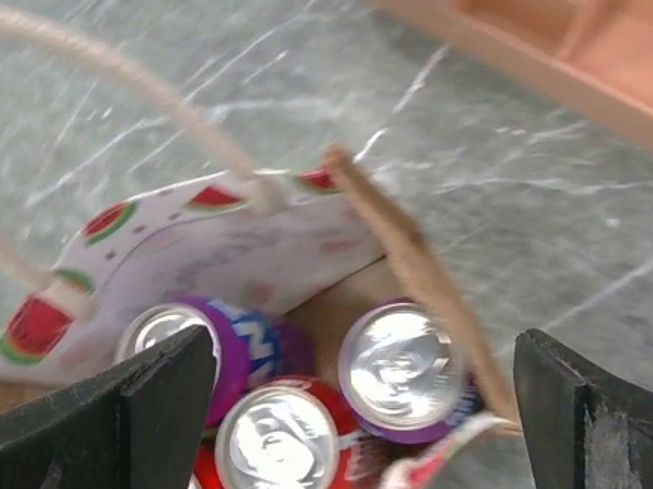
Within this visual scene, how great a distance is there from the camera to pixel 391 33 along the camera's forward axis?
1.396 ft

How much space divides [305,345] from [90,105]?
26.7cm

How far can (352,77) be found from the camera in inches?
16.73

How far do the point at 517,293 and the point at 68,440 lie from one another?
31.1 cm

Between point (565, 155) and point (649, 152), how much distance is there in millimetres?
51

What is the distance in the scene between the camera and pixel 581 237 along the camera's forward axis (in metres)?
0.351

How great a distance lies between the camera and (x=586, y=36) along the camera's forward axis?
347 millimetres

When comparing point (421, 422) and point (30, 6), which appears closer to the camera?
point (421, 422)

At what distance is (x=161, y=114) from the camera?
46.3 centimetres

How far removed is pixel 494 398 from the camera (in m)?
0.204

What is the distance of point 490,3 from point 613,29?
0.079m

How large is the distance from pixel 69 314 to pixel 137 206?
0.193 feet

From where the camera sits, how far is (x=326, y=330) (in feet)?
1.240

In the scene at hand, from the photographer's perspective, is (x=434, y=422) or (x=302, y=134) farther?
(x=302, y=134)

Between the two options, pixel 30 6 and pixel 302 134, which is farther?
pixel 30 6

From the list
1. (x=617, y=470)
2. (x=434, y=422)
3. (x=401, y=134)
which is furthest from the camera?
(x=401, y=134)

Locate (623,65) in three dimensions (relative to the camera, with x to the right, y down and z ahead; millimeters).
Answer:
(181, -110, 346)

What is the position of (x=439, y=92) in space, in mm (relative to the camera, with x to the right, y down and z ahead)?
(78, -104, 403)

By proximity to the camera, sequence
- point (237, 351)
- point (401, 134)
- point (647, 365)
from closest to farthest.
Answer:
point (237, 351), point (647, 365), point (401, 134)

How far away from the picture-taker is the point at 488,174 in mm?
379

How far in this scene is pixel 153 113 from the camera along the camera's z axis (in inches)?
18.28

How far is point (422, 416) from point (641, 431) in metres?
0.173

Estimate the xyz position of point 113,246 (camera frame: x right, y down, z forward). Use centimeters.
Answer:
(-10.1, 0.1, 29.3)
